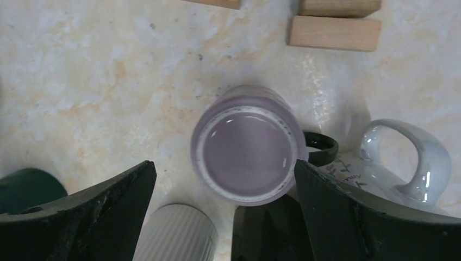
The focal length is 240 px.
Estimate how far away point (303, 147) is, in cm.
16.0
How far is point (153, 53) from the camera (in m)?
0.240
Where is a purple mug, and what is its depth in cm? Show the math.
Position in the image: (244, 147)
Edges: (209, 108), (292, 186)
Apparent span = √((292 − 209)² + (186 − 108)²) = 114 px
Actual span ≈ 8.0 cm
Depth = focal length × actual span ÷ apparent span = 240 × 8.0 ÷ 114 = 16.8 cm
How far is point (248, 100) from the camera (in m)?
0.156
